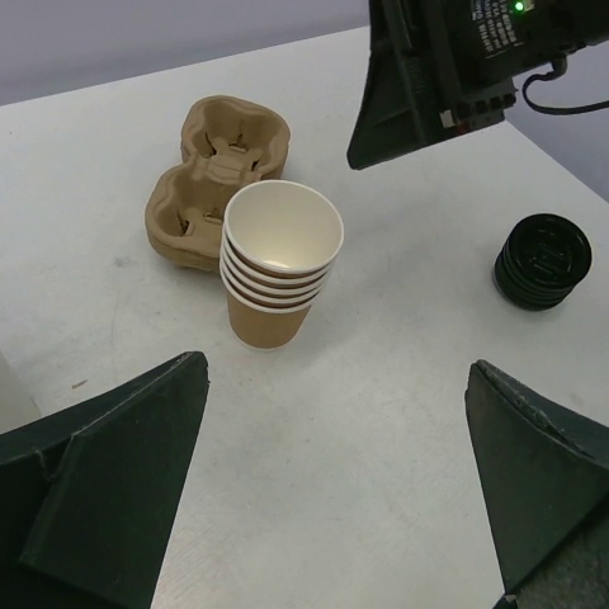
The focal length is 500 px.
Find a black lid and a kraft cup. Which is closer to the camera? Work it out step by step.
Black lid: pixel (544, 260), depth ≈ 54.7 cm
Kraft cup: pixel (282, 225), depth ≈ 40.4 cm
Comparison: 40.4 < 54.7
Answer: kraft cup
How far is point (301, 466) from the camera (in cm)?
41.5
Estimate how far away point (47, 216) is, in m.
0.49
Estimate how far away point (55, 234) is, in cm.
47.9
